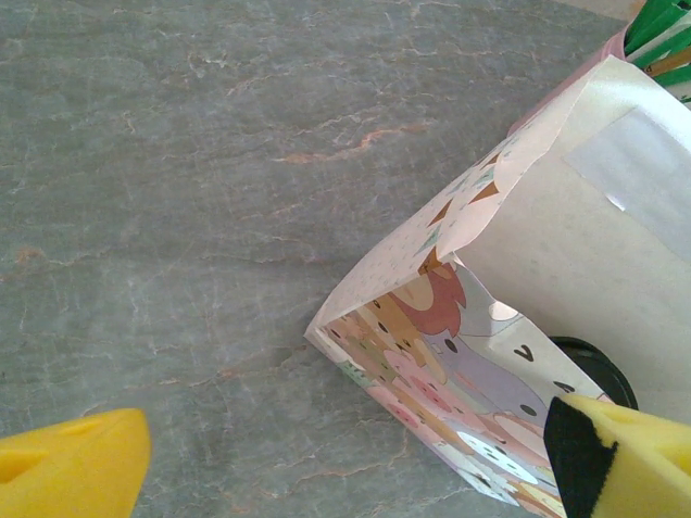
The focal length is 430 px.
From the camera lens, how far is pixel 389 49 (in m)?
0.487

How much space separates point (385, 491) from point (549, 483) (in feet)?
0.589

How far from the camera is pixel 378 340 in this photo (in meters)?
0.231

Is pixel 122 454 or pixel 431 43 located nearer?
pixel 122 454

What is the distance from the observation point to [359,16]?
1.602 feet

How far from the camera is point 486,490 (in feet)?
1.167

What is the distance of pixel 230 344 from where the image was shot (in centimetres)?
35.3

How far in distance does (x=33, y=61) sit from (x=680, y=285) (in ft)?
1.681

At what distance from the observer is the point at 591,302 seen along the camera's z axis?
272mm

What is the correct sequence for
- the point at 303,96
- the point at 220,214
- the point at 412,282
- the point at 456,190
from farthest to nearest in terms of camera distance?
the point at 303,96
the point at 220,214
the point at 456,190
the point at 412,282

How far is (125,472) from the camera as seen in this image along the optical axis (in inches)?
3.33

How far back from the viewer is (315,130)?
43.1 cm

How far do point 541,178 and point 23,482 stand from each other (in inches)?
9.26

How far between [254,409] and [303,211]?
18.1 cm

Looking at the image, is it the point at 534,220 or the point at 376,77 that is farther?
the point at 376,77

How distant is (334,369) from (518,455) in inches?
7.37

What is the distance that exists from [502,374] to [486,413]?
0.051m

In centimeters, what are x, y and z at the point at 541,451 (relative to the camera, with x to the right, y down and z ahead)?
(8.4, 8.2, 18.2)

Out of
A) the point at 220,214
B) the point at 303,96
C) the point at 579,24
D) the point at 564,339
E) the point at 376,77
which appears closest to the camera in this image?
the point at 564,339

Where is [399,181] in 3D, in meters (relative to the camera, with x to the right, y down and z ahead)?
(0.055, -0.079, 0.441)

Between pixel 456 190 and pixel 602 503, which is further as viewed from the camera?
pixel 456 190

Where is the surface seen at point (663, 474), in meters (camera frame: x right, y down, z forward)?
(0.045, 0.030, 0.061)

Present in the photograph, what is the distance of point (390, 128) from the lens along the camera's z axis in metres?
0.457
